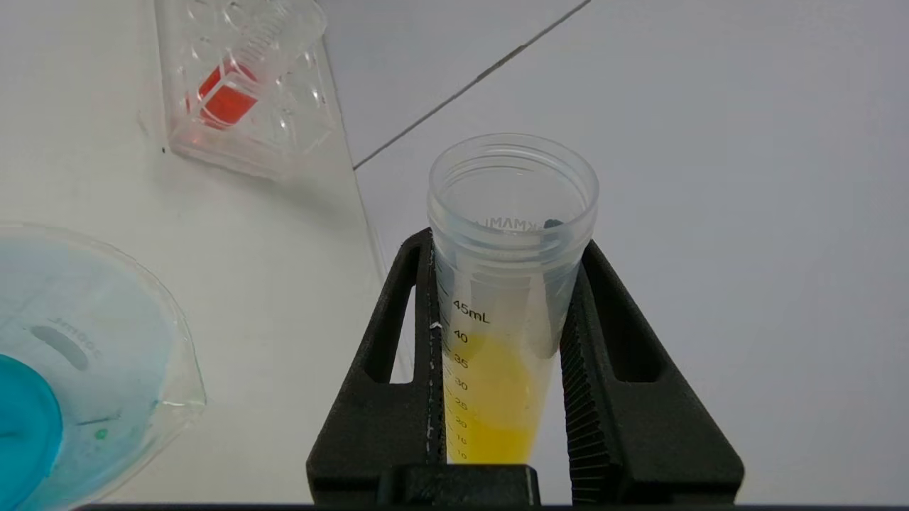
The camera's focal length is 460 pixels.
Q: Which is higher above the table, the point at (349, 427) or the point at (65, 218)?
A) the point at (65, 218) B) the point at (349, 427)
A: B) the point at (349, 427)
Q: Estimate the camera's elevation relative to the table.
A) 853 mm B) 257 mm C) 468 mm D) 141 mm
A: B) 257 mm
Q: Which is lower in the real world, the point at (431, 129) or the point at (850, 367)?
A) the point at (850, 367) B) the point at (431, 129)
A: B) the point at (431, 129)
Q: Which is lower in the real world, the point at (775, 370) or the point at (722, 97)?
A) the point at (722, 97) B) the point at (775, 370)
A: B) the point at (775, 370)
